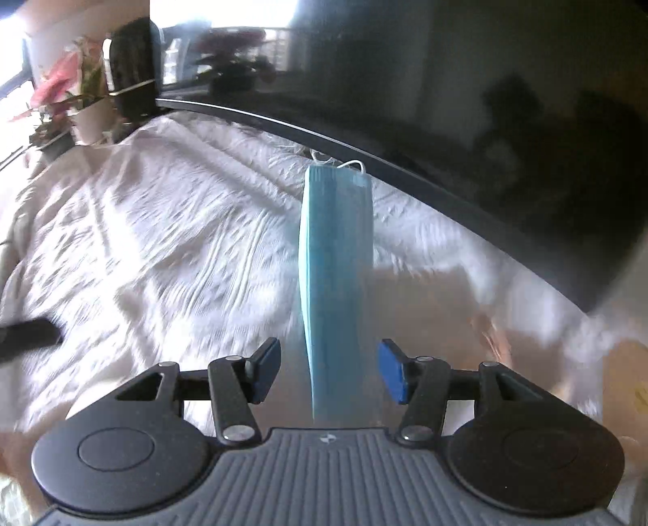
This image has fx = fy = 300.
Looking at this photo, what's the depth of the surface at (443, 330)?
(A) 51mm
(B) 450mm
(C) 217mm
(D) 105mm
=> C
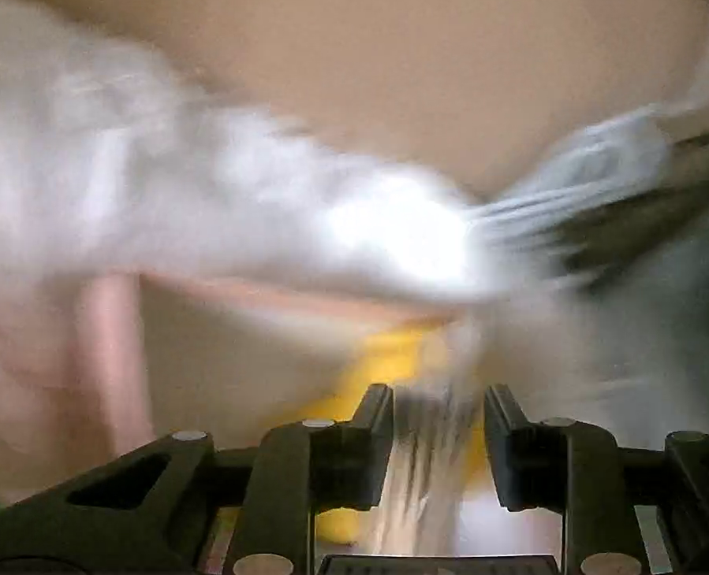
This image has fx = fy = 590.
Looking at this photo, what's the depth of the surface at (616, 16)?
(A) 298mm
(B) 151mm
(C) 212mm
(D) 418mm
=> A
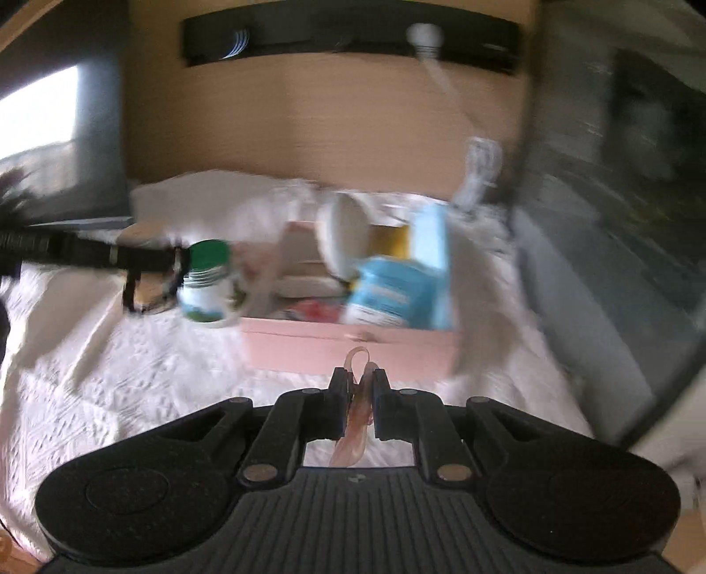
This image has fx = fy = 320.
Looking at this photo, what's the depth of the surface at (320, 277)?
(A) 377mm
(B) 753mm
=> A
